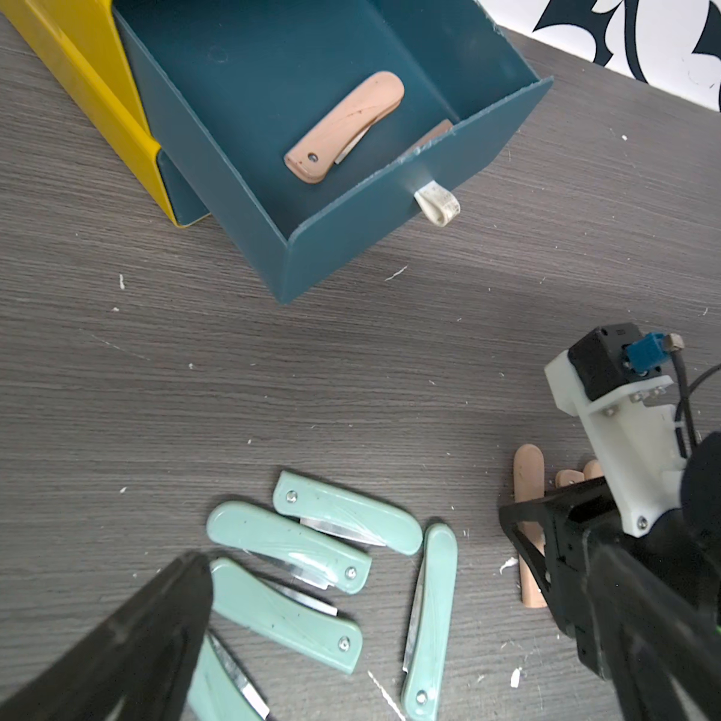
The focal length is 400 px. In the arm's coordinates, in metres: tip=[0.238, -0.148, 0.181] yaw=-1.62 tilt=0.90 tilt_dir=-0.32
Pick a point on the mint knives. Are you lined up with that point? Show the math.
Mint knives: at (287, 543)
Spot straight below the gripper: (306, 544)
Error right in the image: about -0.011 m
Error up in the image: about 0.000 m
Image right, in the arm's axes = (cos(yaw), sin(yaw)) = (cos(-1.62), sin(-1.62)) = (-0.049, -0.999)
Image up, in the arm's axes = (-sin(yaw), cos(yaw)) = (0.999, -0.049)
Move = error right * image right + error up * image up = -0.011 * (-0.049, -0.999) + 0.000 * (0.999, -0.049) = (0.001, 0.011) m
New position = tip + move = (0.238, -0.148) + (0.001, 0.011) = (0.239, -0.137) m
Distance to move = sqrt(0.001^2 + 0.011^2) = 0.011 m
Lined up (within 0.02 m)? 0.011 < 0.02, so yes
